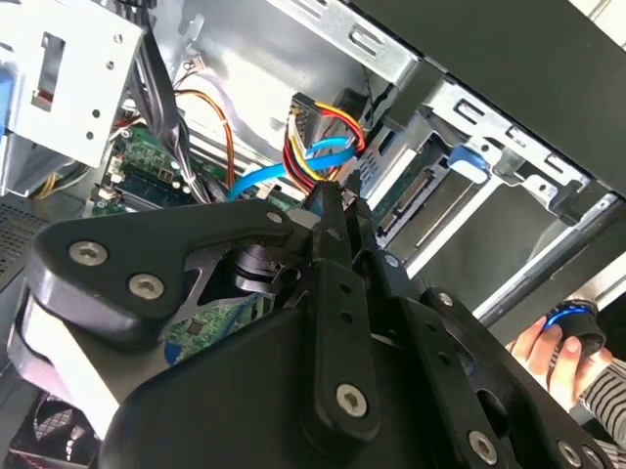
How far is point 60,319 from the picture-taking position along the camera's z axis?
0.212 feet

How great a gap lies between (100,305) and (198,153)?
0.899 ft

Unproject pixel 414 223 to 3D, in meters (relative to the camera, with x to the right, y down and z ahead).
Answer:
(0.050, -0.005, 0.188)

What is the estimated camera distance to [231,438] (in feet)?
0.183

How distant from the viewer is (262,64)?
0.949 feet

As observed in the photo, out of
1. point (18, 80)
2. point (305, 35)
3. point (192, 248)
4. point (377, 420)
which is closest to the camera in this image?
point (377, 420)

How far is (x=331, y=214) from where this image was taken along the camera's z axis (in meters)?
0.130

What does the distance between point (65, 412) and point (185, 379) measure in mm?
359

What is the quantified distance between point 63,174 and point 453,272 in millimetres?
312

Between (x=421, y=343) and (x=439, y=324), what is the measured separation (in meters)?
0.013

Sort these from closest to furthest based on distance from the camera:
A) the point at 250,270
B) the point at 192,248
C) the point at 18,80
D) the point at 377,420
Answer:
1. the point at 377,420
2. the point at 192,248
3. the point at 250,270
4. the point at 18,80

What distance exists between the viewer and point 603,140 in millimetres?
144

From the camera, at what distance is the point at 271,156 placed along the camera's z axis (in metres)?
0.330

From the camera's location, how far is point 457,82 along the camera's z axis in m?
0.136

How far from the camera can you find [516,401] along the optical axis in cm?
9.1

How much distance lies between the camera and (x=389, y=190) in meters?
0.188

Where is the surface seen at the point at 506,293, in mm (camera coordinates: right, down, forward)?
(98, 31, 194)

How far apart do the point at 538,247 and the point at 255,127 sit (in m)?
0.222

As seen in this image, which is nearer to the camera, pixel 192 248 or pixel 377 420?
pixel 377 420

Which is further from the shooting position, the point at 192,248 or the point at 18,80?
the point at 18,80

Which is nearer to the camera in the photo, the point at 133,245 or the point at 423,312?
the point at 133,245

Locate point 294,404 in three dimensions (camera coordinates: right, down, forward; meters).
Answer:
(-0.003, 0.029, 0.065)

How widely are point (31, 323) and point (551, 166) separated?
176mm
